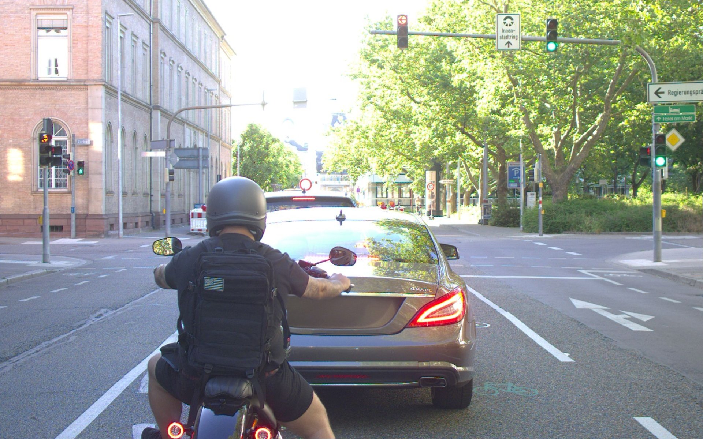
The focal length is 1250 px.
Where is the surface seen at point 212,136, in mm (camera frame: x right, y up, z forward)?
(-8651, 4966, 79446)

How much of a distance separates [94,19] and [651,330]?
121 ft

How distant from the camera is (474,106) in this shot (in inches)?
2748

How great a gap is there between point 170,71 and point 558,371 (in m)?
51.5

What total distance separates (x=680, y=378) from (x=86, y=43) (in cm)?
4039

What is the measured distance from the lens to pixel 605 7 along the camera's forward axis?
52.1 metres

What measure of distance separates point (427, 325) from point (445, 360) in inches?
9.7

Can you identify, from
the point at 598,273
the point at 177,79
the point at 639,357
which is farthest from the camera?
the point at 177,79

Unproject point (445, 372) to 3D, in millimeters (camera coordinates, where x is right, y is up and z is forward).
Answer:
(602, -987, 7882)

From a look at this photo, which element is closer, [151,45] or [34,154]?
[34,154]

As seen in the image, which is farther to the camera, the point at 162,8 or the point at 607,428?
the point at 162,8

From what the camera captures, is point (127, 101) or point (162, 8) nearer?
point (127, 101)

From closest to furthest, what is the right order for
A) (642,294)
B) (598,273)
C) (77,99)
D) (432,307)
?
(432,307) → (642,294) → (598,273) → (77,99)

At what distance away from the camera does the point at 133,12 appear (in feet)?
159

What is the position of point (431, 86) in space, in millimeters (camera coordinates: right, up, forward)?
(5070, 7870, 77579)

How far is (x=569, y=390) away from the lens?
10.1m

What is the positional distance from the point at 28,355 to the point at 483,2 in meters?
42.2

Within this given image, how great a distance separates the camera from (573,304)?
731 inches

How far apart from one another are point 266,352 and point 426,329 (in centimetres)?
320

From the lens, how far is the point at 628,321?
52.5 feet

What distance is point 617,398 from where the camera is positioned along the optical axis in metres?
9.70

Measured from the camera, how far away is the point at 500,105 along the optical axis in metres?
57.3

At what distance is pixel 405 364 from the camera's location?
7.84 metres
